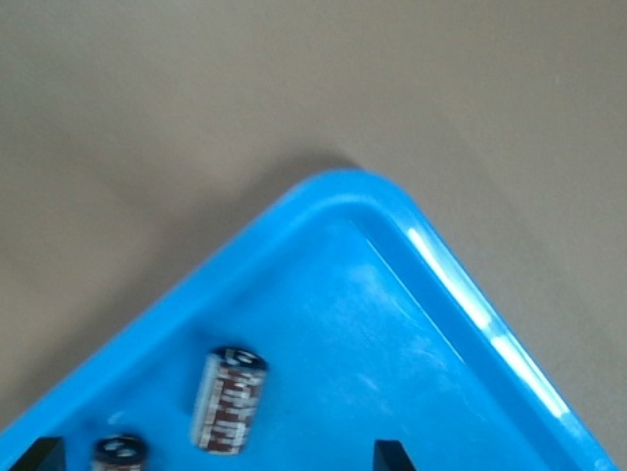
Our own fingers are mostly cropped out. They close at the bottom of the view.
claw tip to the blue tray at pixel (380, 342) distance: 13.1cm.
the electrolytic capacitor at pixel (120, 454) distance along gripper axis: 9.6cm.
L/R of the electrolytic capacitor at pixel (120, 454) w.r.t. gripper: Left.
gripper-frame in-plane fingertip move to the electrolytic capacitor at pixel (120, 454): 5.6cm to the left / 3.9cm down.
